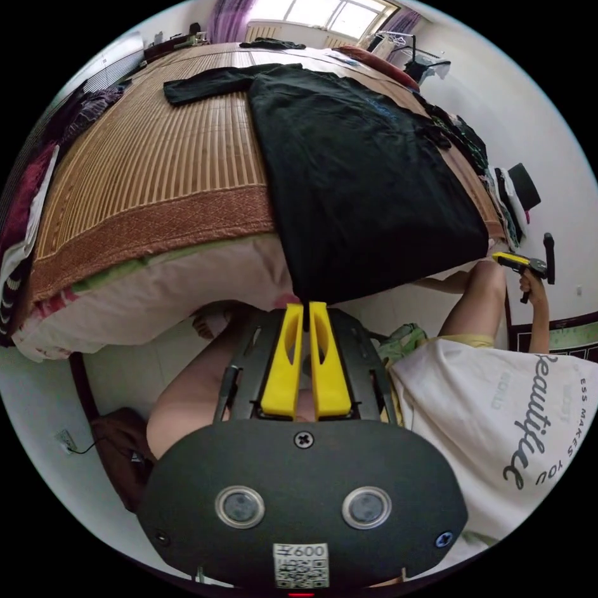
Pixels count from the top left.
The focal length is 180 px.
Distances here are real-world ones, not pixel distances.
Checking: how far is pixel column 452, row 387 from pixel column 188, row 333?
86.2 cm.
Checking: how far is pixel column 325, row 380 from pixel column 255, row 246?
17.6 cm.
Checking: how far is pixel column 273, row 269 from pixel column 283, row 215?
7.2 cm.
